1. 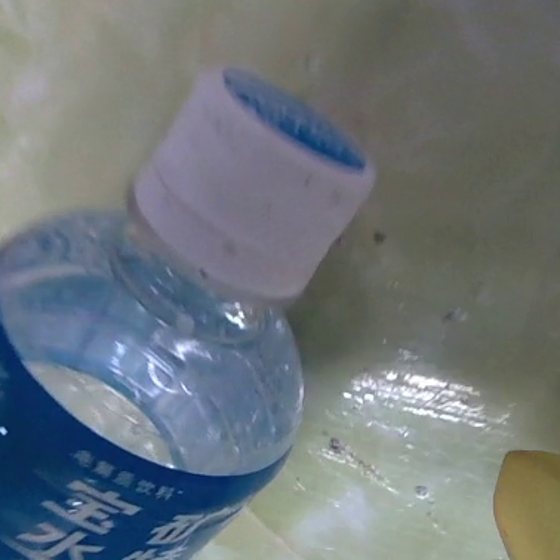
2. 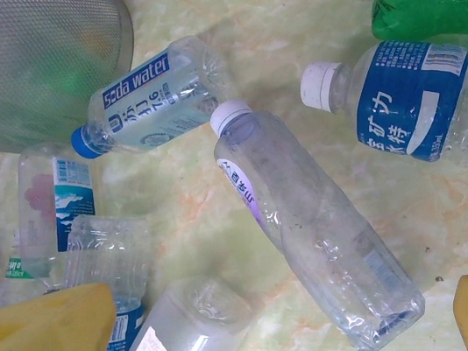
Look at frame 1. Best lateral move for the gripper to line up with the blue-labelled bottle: left.
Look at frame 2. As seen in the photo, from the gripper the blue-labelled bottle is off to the right.
